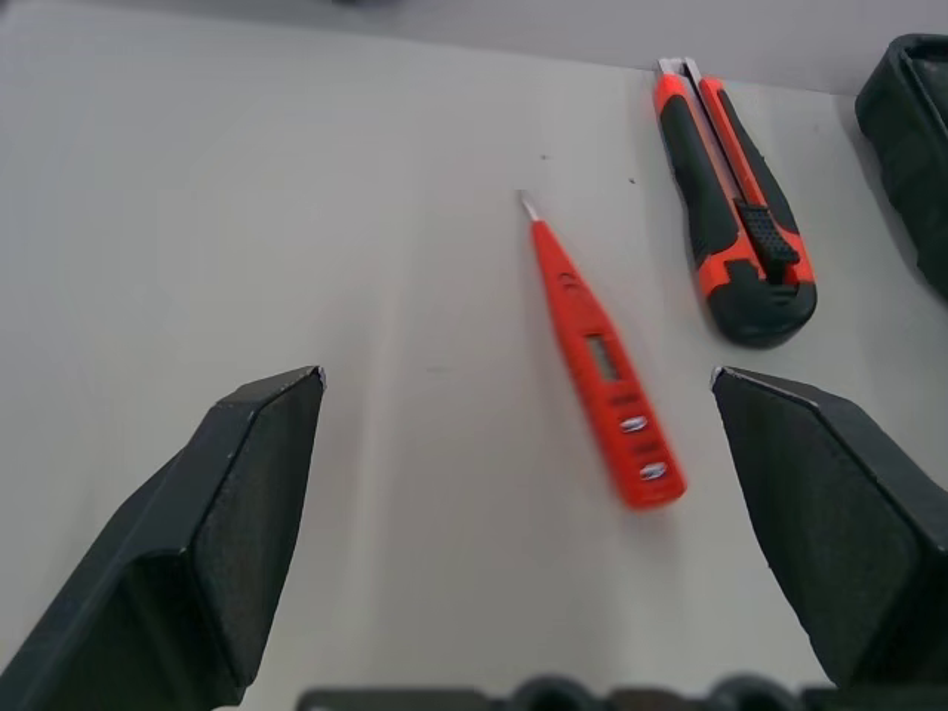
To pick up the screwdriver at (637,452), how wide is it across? About 17 millimeters.
